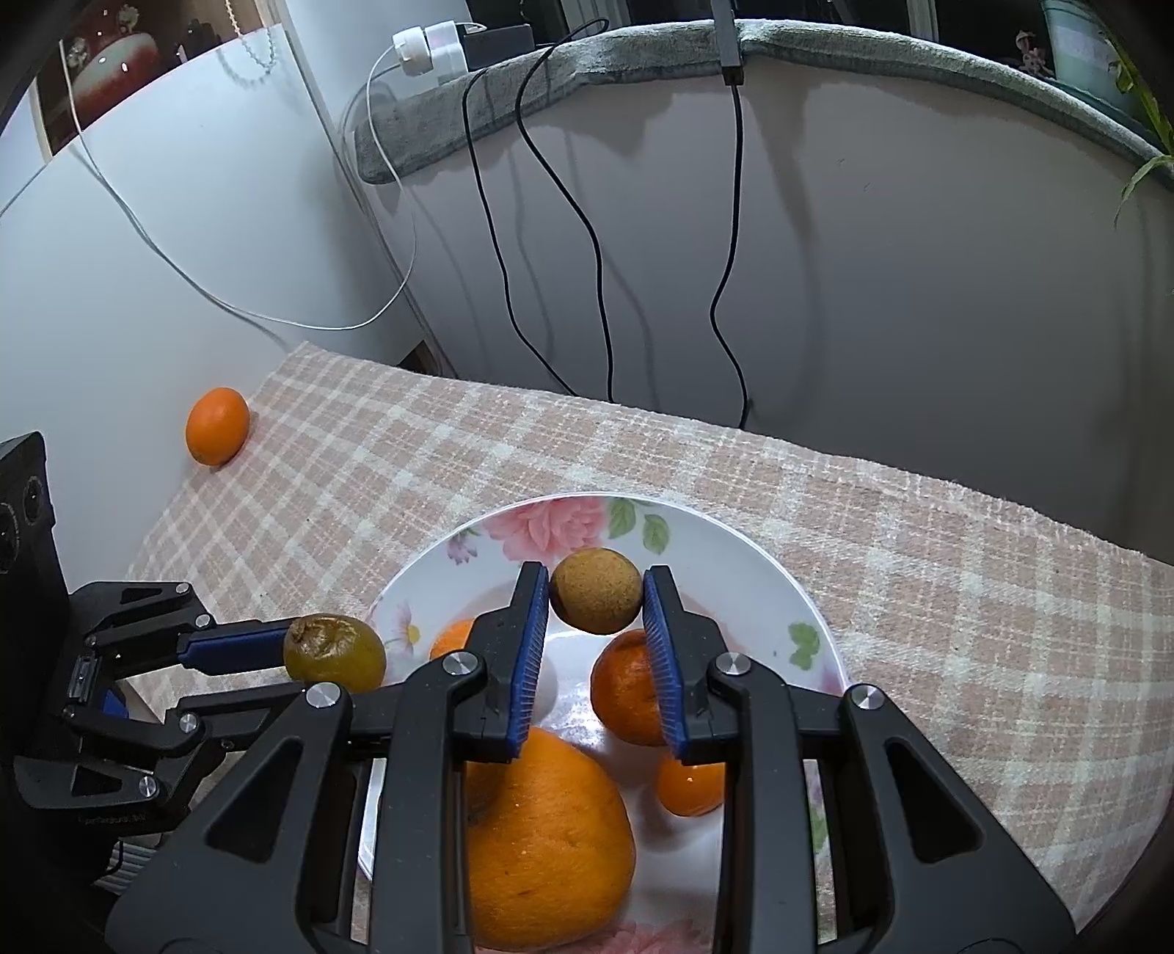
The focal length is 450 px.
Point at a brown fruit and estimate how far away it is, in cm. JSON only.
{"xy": [595, 591], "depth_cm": 11.0}
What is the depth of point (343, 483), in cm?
26.0
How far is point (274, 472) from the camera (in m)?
0.292
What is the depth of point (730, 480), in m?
0.201
